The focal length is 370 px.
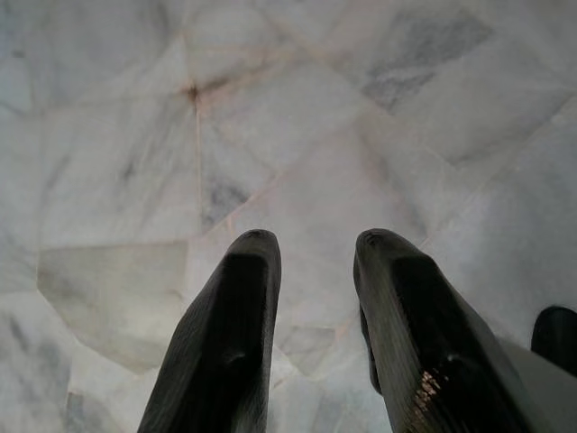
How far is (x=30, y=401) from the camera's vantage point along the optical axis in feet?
2.577

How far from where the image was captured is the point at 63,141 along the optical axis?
84.9 cm

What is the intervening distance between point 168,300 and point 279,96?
0.482 meters

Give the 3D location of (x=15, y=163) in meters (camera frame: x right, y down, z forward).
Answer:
(-0.661, -0.125, 0.866)

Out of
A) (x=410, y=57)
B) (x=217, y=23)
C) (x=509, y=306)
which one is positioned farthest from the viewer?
(x=217, y=23)

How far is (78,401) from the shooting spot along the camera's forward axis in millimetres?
767

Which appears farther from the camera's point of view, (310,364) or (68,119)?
(68,119)

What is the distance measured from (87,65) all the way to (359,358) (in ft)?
2.919

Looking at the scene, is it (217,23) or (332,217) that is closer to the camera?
(332,217)

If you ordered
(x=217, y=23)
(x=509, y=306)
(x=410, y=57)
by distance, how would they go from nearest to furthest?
(x=509, y=306) → (x=410, y=57) → (x=217, y=23)

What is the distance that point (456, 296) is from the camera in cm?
6.6

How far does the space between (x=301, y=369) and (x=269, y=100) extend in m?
0.537

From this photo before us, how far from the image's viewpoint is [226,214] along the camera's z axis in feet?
2.426

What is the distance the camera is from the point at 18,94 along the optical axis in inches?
34.79

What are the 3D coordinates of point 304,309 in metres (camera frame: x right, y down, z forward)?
(0.024, 0.178, 0.688)

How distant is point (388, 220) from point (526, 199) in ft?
0.804

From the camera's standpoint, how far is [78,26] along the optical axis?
87.6 cm

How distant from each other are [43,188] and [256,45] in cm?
59.3

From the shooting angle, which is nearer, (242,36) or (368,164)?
(368,164)

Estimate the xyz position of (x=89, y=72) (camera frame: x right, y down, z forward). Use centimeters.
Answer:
(-47.9, -34.0, 85.8)

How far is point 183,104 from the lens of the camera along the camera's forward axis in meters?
0.799

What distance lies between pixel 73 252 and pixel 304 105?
1.985 ft

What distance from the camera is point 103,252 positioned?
79.6 cm
